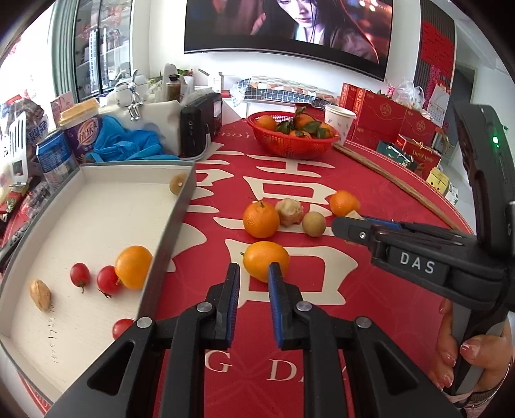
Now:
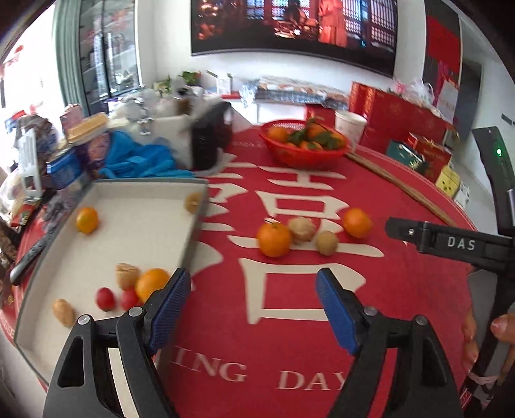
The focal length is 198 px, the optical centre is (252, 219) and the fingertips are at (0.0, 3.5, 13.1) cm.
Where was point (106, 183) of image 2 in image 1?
[93, 166]
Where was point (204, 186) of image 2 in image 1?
[190, 168]
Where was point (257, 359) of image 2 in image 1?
[242, 347]
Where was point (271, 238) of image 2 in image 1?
[256, 217]
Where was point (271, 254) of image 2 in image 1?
[257, 234]
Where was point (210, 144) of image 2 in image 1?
[199, 130]
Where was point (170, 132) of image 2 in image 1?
[159, 117]
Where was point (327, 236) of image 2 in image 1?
[316, 218]
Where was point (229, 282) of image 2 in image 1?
[213, 263]
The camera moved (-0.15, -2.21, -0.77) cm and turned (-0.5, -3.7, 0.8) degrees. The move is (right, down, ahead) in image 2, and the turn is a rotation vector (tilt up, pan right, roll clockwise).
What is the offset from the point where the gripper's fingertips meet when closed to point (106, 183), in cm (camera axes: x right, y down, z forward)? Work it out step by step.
Same point in image 1: (93, 166)
Lens distortion: too large to triangulate
Depth ~ 24.3 cm
Right of the camera ~ -22.7 cm
Down from the camera ~ -5.7 cm
Offset = (right, down, depth) - fingertips = (-22.7, -5.7, 24.3) - (0.0, 3.5, 13.1) = (-22.7, -9.2, 11.2) cm
Between the fingers? no
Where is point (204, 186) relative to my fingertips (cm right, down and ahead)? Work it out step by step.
Same point in image 1: (190, 168)
Lens distortion: too large to triangulate
Depth ~ 22.8 cm
Right of the camera ~ -5.7 cm
Down from the camera ~ -4.0 cm
Offset = (right, down, depth) - fingertips = (-5.7, -4.0, 22.8) - (0.0, 3.5, 13.1) = (-5.7, -7.5, 9.7) cm
Between the fingers? no
